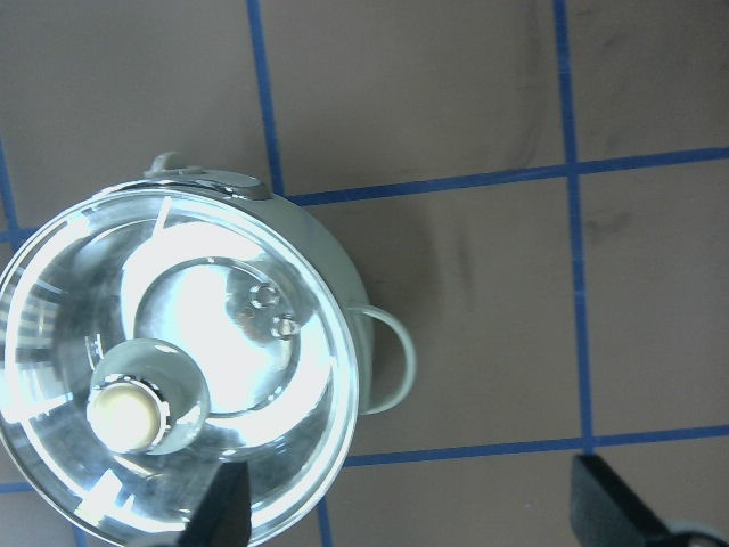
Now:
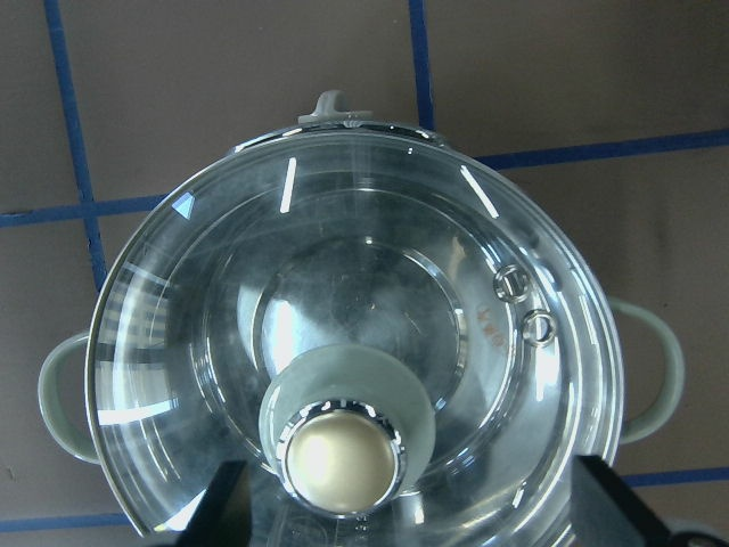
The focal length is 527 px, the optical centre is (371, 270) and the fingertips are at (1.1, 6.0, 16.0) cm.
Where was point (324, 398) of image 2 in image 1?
[125, 372]
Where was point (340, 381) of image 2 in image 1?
[140, 363]
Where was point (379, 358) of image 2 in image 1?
[178, 349]
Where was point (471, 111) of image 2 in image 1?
[308, 157]
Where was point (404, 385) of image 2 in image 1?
[193, 368]
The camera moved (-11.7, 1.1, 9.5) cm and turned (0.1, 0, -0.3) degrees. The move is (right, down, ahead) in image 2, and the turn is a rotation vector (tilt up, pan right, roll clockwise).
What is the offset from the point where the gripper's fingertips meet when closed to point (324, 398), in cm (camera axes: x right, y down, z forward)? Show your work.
In image 1: (125, 372)
Lens distortion: small
With the camera's turn undone = (125, 372) rotated by (-0.1, 0, 0.3) degrees = (124, 372)
Parallax in x = 124 − 324 = -200 px
Pixels from centre = 124 − 371 = -247 px
Depth = (focal length × move right − pixels from centre × move ahead) / parallax = (527 × (-11.7) − (-247) × 9.5) / (-200) = (-6165.9 − (-2346.5)) / (-200) = -3819.4 / (-200) = 19.1 cm
Right of the camera = (x − centre x) × depth / focal length = (324 − 371) × 19.1 / 527 = -1.7 cm
Down from the camera = (y − centre y) × depth / focal length = (398 − 270) × 19.1 / 527 = 4.6 cm
Offset = (right, down, depth) − fingertips = (-1.7, 4.6, 19.1) − (1.1, 6.0, 16.0) = (-2.8, -1.4, 3.1) cm
If I closed now, would that point be between the fingertips? no
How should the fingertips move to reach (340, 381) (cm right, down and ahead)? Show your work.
In image 1: (140, 363)
Lens distortion: small
With the camera's turn undone = (140, 363) rotated by (-0.1, 0, 0.3) degrees = (139, 363)
Parallax in x = 139 − 340 = -201 px
Pixels from centre = 139 − 371 = -232 px
Depth = (focal length × move right − pixels from centre × move ahead) / parallax = (527 × (-11.7) − (-232) × 9.5) / (-201) = (-6165.9 − (-2204)) / (-201) = -3961.9 / (-201) = 19.7 cm
Right of the camera = (x − centre x) × depth / focal length = (340 − 371) × 19.7 / 527 = -1.2 cm
Down from the camera = (y − centre y) × depth / focal length = (381 − 270) × 19.7 / 527 = 4.1 cm
Offset = (right, down, depth) − fingertips = (-1.2, 4.1, 19.7) − (1.1, 6.0, 16.0) = (-2.3, -1.9, 3.7) cm
If I closed now, would that point be between the fingertips? no
